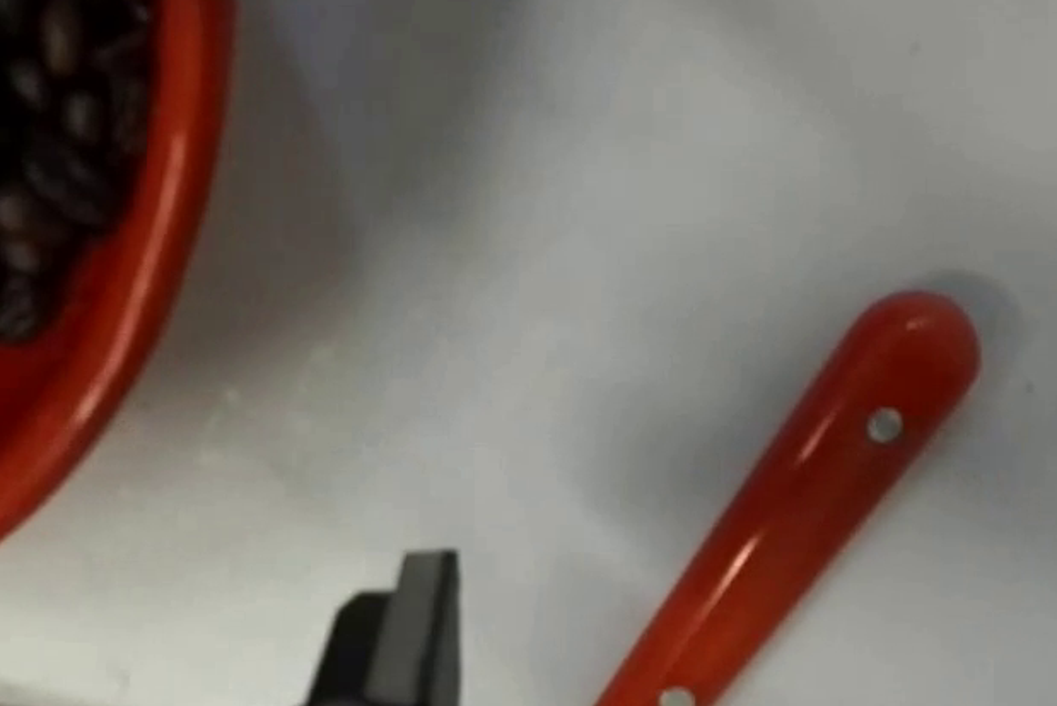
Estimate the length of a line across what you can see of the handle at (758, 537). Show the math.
Physical span ≈ 1.7 cm
Opposite edges: (724, 511), (816, 581)
Span in the image = √((816 - 724)² + (581 - 511)²) = 116 px
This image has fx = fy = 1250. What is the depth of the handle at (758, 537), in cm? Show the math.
Depth = focal length · physical span / span in the image = 1250 · 1.7 / 116 = 18.3 cm
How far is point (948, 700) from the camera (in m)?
0.192
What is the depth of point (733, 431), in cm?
18.4
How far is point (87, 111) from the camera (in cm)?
16.9
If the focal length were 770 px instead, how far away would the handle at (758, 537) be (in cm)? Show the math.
Depth = focal length · physical span / span in the image = 770 · 1.7 / 116 = 11.3 cm
